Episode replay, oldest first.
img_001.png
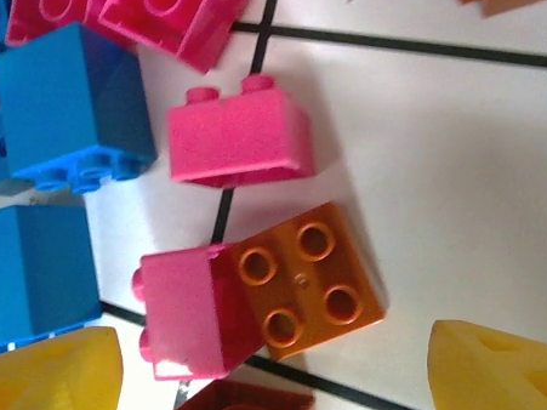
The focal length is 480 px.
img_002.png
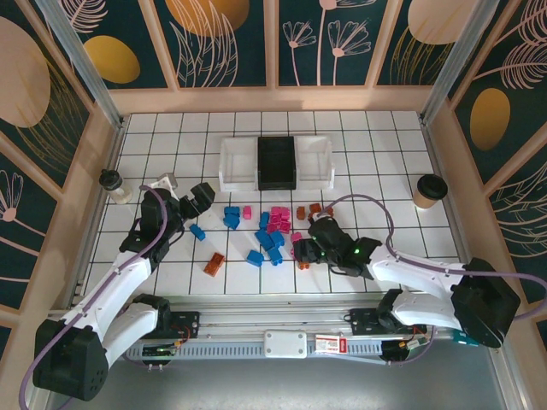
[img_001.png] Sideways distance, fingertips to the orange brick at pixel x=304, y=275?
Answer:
right by 0.3 inches
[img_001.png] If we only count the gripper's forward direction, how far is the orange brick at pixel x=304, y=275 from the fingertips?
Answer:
1.1 inches
